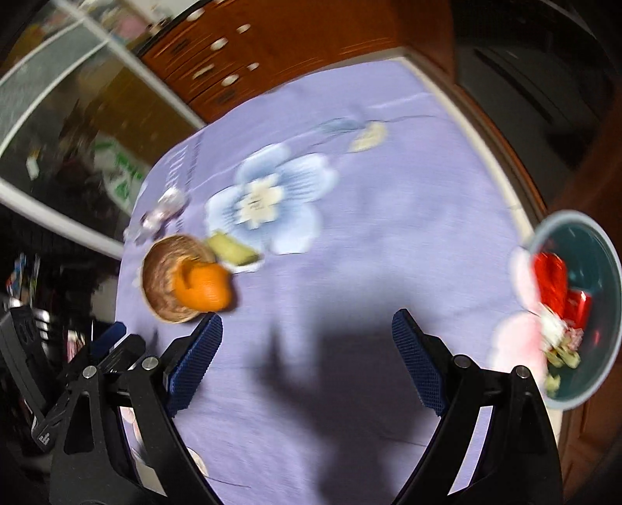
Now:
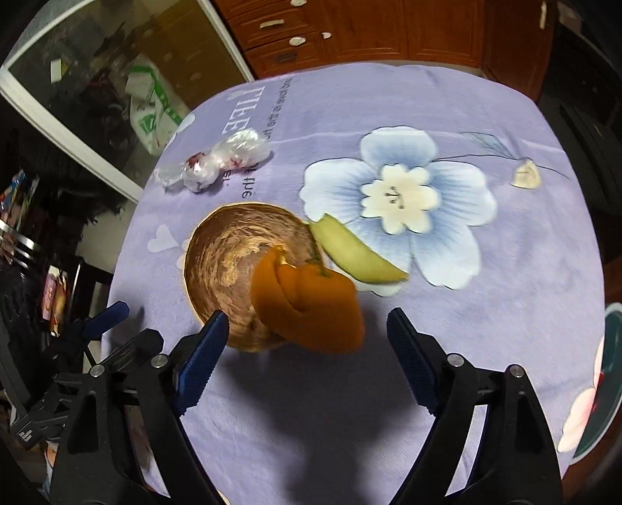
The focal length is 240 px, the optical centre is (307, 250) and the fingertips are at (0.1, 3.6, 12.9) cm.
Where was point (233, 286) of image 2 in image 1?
[174, 290]
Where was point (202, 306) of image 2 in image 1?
[156, 305]
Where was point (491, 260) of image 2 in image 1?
[331, 221]
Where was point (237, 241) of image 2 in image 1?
[170, 262]
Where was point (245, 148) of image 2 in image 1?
[168, 202]
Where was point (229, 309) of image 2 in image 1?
[173, 304]
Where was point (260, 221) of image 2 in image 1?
[179, 246]
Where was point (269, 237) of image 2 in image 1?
[187, 255]
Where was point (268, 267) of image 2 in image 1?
[181, 271]
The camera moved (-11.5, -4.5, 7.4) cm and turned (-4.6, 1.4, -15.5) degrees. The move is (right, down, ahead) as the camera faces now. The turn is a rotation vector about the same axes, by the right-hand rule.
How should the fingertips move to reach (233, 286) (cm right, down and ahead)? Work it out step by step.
Same point in image 1: (174, 290)
Lens distortion: too large to triangulate
Depth by eye ≈ 18.2 cm
Right of the camera ≈ -5.8 cm
Down from the camera ≈ 2.8 cm
From the fingertips = (right, down, depth) - fingertips = (-5.8, 2.8, 18.2) - (0.1, 3.6, 12.9) = (-5.9, -0.8, 5.3) cm
Would the fingertips close on that exact spot? no
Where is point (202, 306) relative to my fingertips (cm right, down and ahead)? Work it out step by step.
Same point in image 1: (156, 305)
Lens distortion: large, but it has little effect on this depth
Corrected for the turn = (156, 305) rotated by (4.6, -1.4, 15.5) degrees = (142, 243)
Disparity in y = 243 - 306 = -63 px
Pixels from centre = 243 - 250 = -7 px
Depth = (focal length * move down - pixels from centre * move ahead) / disparity = (240 * (-4.5) - (-7) * 7.4) / (-63) = (-1080 - (-51.8)) / (-63) = -1028.2 / (-63) = 16.3 cm
Right of the camera ≈ -7.8 cm
Down from the camera ≈ 4.2 cm
From the fingertips = (right, down, depth) - fingertips = (-7.8, 4.2, 16.3) - (0.1, 3.6, 12.9) = (-7.9, 0.6, 3.4) cm
Would the fingertips close on that exact spot? no
